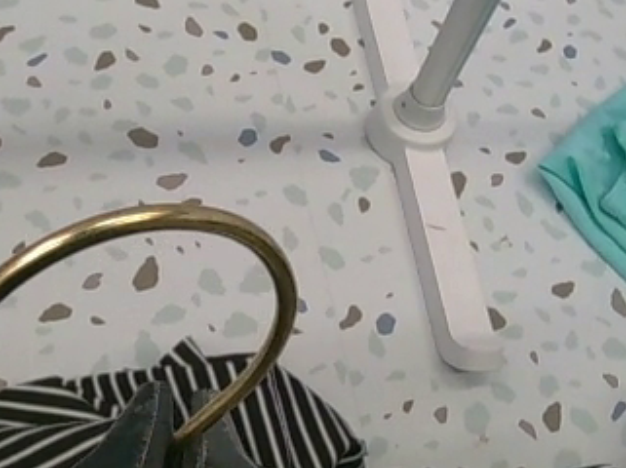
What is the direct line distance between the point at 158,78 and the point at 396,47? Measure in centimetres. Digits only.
17.6

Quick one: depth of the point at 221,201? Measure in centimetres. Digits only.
49.0

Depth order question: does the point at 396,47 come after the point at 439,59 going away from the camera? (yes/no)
Yes.

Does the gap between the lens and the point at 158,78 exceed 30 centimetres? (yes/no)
Yes.

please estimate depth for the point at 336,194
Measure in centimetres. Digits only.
51.7

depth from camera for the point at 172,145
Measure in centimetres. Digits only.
50.3

